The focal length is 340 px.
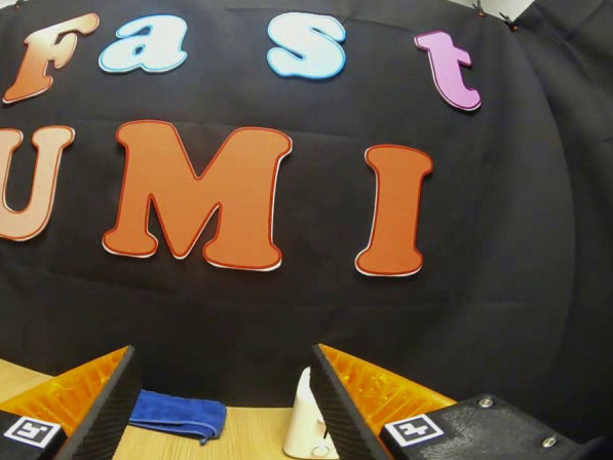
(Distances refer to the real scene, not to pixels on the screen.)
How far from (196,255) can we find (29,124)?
551 mm

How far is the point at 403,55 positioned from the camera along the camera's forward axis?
0.732m

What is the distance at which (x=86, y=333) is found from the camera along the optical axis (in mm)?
521

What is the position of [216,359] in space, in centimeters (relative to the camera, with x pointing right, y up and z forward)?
(-15.9, -28.8, 57.4)

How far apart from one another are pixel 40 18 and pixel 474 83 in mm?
1350

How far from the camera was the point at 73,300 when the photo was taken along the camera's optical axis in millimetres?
518

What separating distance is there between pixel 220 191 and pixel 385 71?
52.7cm

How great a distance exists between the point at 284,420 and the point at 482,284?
532mm

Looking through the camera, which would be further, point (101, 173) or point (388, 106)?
point (388, 106)

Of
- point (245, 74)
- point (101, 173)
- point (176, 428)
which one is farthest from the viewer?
point (245, 74)

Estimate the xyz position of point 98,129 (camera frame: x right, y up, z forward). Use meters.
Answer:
(-0.429, 0.240, 0.559)

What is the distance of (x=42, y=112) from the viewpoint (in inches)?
21.25

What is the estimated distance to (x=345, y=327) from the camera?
61.5cm

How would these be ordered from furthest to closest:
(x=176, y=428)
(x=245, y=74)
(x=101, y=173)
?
(x=245, y=74) → (x=101, y=173) → (x=176, y=428)

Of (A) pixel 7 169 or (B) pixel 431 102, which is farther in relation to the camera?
(B) pixel 431 102

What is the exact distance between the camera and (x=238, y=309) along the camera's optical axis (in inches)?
22.76

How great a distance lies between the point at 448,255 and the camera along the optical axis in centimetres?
66.2

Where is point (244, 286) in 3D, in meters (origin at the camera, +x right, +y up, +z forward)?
(-0.108, -0.118, 0.581)

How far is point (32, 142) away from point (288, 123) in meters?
0.586

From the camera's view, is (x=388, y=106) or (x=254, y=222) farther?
(x=388, y=106)

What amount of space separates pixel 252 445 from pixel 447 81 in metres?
1.001

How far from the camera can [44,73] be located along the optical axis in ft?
1.826

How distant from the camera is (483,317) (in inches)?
26.56
